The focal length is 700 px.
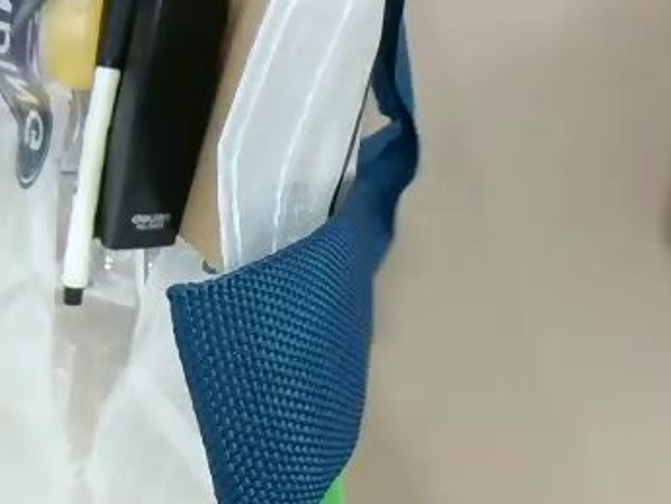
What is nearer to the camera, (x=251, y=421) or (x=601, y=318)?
(x=251, y=421)

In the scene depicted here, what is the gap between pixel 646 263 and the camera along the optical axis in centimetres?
35.5

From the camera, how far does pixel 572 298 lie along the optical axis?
358mm

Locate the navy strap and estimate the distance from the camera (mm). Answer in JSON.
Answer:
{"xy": [290, 380], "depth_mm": 99}

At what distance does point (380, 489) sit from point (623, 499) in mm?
143

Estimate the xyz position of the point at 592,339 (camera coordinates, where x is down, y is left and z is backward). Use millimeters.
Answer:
(45, -138, -359)

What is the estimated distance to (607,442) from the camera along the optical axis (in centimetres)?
36.2

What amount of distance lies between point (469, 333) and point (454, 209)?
66 mm

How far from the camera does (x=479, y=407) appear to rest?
1.193 feet

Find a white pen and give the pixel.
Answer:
(86, 180)

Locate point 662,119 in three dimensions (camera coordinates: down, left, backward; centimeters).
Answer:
(-7.7, -17.5, -35.1)

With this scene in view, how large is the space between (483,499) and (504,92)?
221 millimetres

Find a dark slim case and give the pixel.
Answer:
[154, 76]

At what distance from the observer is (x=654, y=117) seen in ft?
1.15

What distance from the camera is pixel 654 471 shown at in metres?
0.36

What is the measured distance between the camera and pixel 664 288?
356 millimetres

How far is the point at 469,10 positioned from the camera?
351 mm

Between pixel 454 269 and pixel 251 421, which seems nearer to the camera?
pixel 251 421

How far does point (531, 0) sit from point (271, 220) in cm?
29.7
